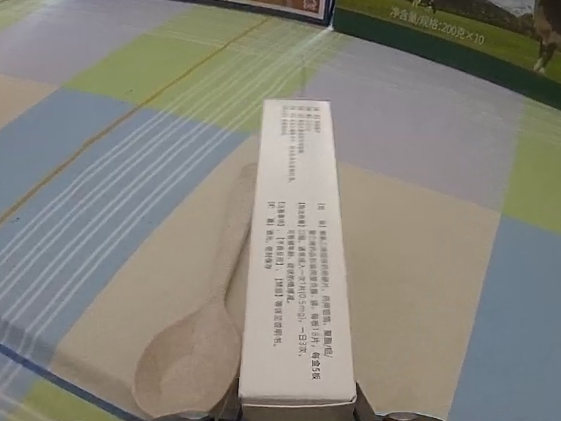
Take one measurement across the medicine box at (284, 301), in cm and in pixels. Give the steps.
True size ≈ 2.2 cm
Endpoints: (245, 301), (348, 301)
Size in the image = 348 − 245 = 103 px
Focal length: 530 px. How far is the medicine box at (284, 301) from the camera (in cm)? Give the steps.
Distance from the camera = focal length × true size ÷ size in the image = 530 × 2.2 ÷ 103 = 11.3 cm
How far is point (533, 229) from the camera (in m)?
0.259
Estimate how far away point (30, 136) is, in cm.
28.5
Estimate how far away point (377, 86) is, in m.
0.346
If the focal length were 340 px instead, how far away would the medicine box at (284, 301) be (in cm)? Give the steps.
Distance from the camera = focal length × true size ÷ size in the image = 340 × 2.2 ÷ 103 = 7.3 cm
